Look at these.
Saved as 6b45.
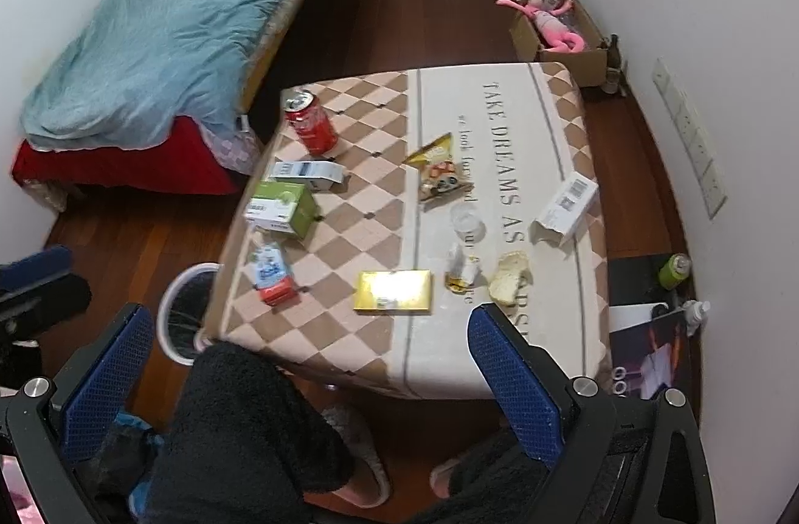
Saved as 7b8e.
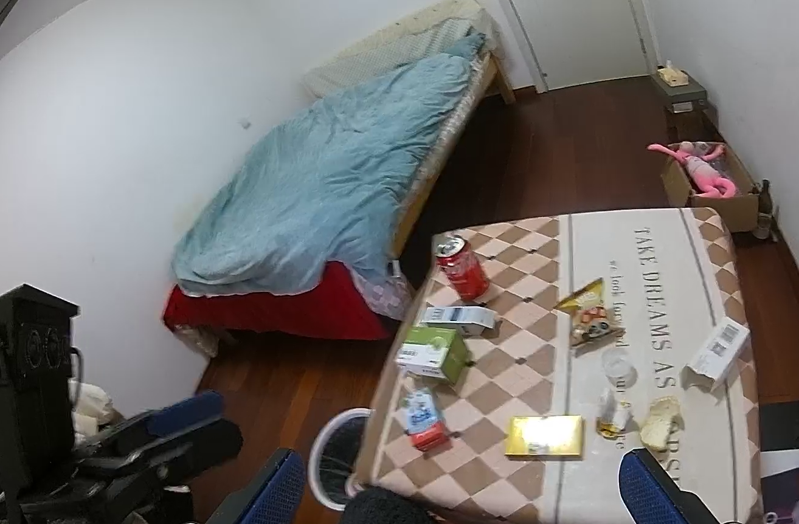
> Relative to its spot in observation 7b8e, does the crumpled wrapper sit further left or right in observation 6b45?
left
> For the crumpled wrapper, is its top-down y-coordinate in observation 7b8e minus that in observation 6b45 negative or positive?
positive
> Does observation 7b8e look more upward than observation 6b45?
yes
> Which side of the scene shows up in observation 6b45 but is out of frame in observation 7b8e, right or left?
right
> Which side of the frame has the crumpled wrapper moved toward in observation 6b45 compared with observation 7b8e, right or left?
left
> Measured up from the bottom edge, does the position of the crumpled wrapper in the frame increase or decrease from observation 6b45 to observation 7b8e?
decrease
